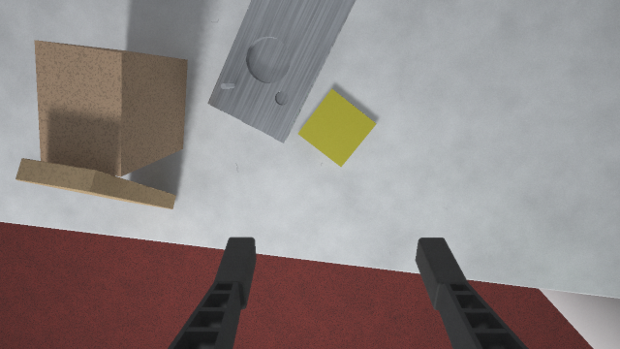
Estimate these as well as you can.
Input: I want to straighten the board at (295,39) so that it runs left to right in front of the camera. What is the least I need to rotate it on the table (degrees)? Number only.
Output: 63
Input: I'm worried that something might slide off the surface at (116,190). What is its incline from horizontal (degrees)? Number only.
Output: 90
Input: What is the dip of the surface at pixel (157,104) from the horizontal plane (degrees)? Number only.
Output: 90
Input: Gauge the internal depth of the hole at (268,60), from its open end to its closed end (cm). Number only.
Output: 0.9
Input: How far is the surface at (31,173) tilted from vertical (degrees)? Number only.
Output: 65
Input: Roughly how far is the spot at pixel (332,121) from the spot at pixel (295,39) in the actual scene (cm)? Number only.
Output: 7.2
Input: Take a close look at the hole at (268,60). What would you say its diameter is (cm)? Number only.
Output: 3.5
